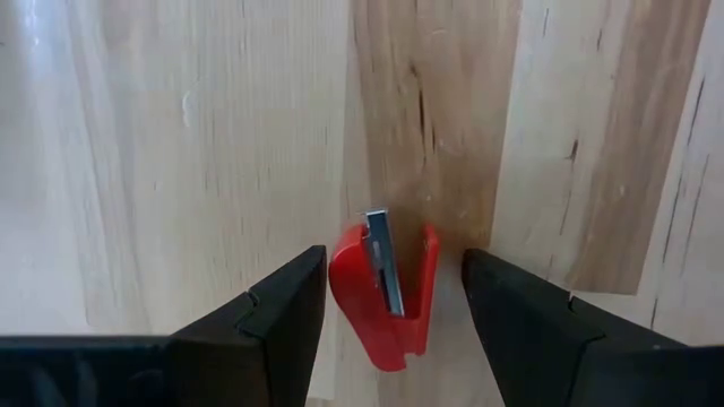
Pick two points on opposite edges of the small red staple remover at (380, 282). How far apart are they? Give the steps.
True size ≈ 3.8 cm
Edge pixels: (371, 359), (388, 222)
Size in pixels = √((388 − 371)² + (359 − 222)²) = 138 px
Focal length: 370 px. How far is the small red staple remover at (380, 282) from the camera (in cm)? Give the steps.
Depth = focal length × true size / size in pixels = 370 × 3.8 / 138 = 10.2 cm
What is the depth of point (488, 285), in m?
0.089
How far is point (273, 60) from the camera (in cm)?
9.7
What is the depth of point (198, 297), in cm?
11.6
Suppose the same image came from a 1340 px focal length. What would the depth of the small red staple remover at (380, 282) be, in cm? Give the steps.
Depth = focal length × true size / size in pixels = 1340 × 3.8 / 138 = 36.9 cm
